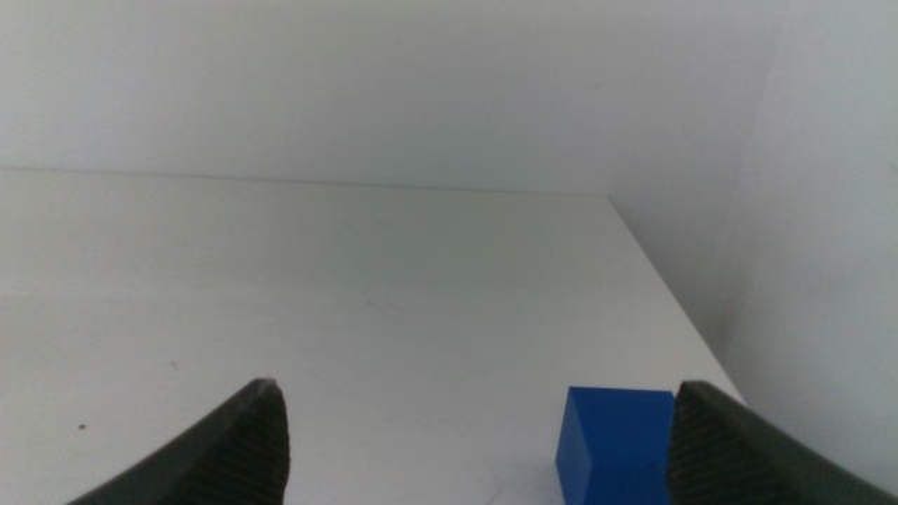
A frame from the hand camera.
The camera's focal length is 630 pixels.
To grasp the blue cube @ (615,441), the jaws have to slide right.
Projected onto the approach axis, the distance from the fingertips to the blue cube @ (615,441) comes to 12.5 cm.
